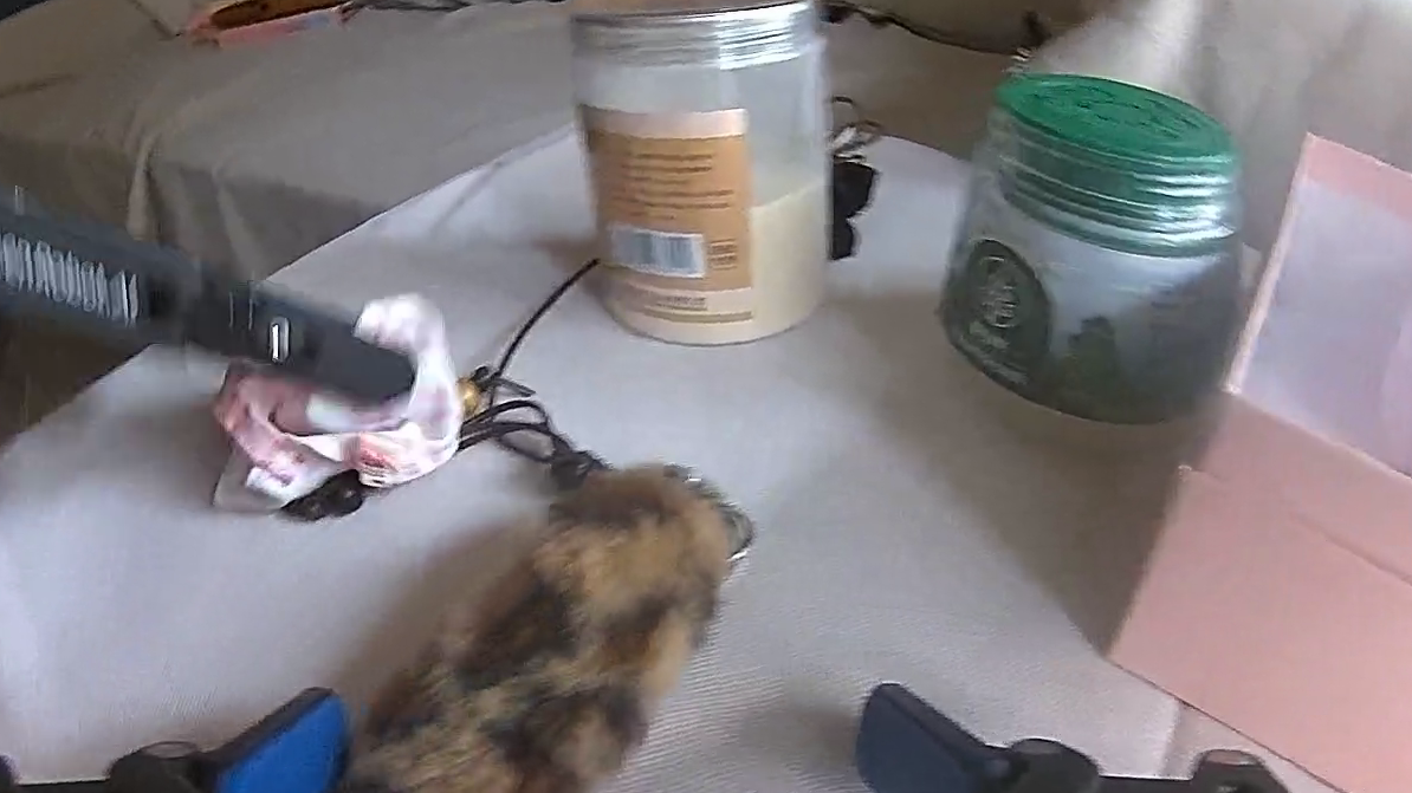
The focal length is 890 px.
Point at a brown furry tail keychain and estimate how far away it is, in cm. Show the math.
Pixel: (542, 664)
Edge pixels: (448, 625), (612, 776)
Size in the image = √((612 − 448)² + (776 − 625)²) = 223 px
Physical size ≈ 3.7 cm
Depth = focal length × physical size / size in the image = 890 × 3.7 / 223 = 14.8 cm
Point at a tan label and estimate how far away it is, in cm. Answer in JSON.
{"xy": [707, 168], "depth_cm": 22.5}
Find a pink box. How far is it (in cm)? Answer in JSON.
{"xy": [1358, 570], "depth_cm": 10.5}
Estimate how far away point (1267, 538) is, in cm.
11.7
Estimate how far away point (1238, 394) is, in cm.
11.3
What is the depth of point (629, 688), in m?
0.141
